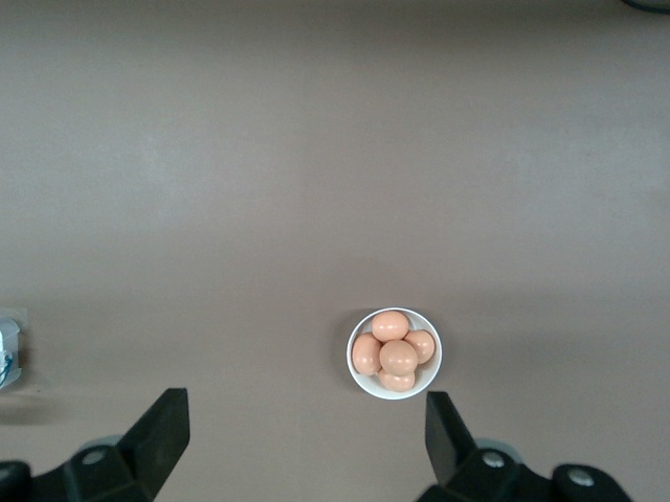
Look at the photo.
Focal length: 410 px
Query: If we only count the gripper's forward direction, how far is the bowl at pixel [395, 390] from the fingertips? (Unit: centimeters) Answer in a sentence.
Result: Only counting the approach direction, the bowl at pixel [395, 390] is forward of the fingertip plane by 32.4 centimeters.
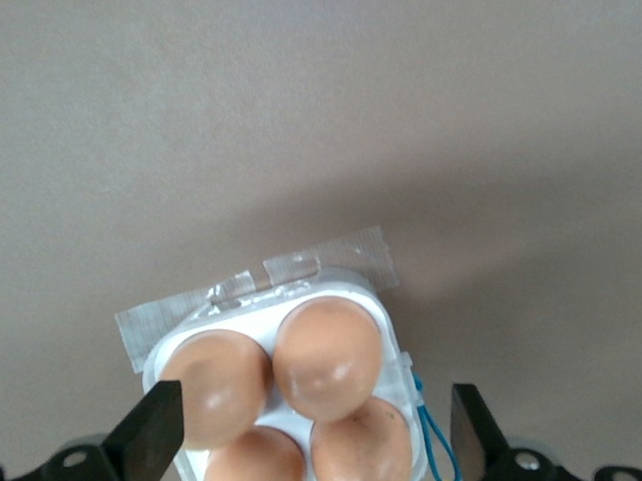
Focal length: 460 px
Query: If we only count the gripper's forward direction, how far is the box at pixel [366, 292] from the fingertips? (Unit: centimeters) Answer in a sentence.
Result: Only counting the approach direction, the box at pixel [366, 292] is forward of the fingertip plane by 2.5 centimeters.
